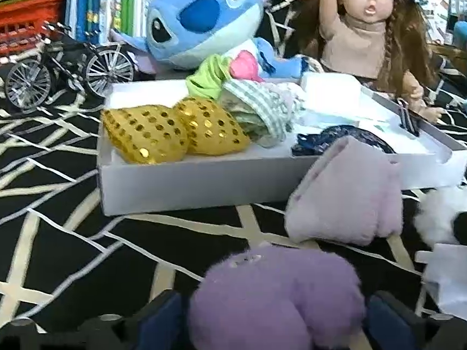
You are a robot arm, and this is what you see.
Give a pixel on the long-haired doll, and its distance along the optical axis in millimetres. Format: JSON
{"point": [367, 19], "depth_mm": 483}
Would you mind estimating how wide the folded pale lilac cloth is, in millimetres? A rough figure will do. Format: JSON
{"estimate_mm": 64}
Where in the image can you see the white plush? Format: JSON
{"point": [449, 204]}
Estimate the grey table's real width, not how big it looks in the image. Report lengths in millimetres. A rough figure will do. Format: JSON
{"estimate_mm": null}
